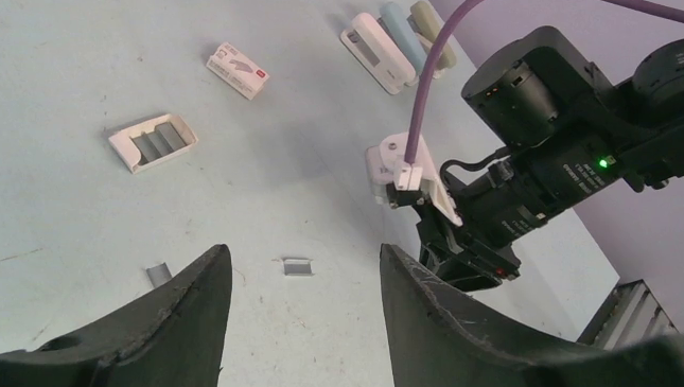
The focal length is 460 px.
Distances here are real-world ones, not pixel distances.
Say how far the point at (x=181, y=295) is from the point at (x=333, y=84). A rough figure will do. Tell me briefly.
Best guess: 47 cm.

Estimate the true distance between the point at (x=231, y=99) and the point at (x=365, y=270). A rough figure will do. Answer in a sentence.
The distance is about 21 cm.

Depth check: which is nearer the camera, the point at (x=35, y=123) or the point at (x=181, y=295)? Tell me briefly.
Going with the point at (x=181, y=295).

How far is it from the point at (x=31, y=201) over to the point at (x=35, y=123)? A rough figure will do. Answer in a sentence.
I get 6 cm.

How far is the point at (x=333, y=84) from where the picture was taken? A rough figure will do. Tell me briefly.
About 54 cm from the camera.

What's the distance to the point at (x=31, y=201) from the camera position? A rough figure will do. Answer in a sentence.
That's 28 cm.

Of the two, the point at (x=479, y=186) and the point at (x=231, y=99), which one is farther back? Answer in a sentence.
The farther one is the point at (x=231, y=99).

What is the distance between the camera and the point at (x=365, y=270)? A rough figure will do. Answer in a sentence.
It's 43 cm away.

